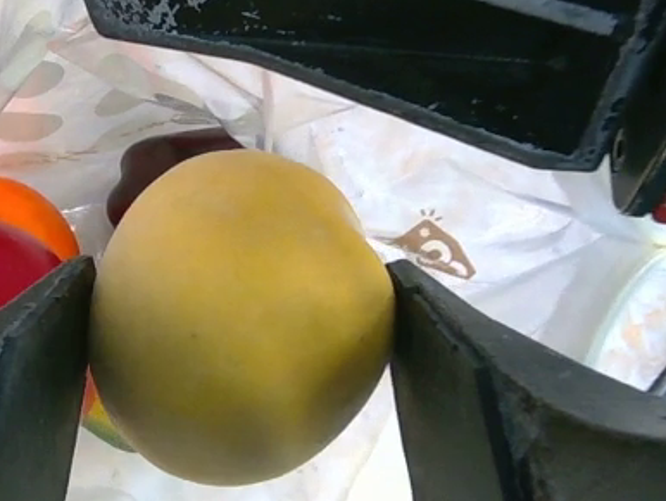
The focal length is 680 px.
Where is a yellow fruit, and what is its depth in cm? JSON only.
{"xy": [240, 315], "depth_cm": 11.4}
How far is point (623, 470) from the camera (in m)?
0.055
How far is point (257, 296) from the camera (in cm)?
11.5
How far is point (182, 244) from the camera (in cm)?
12.0
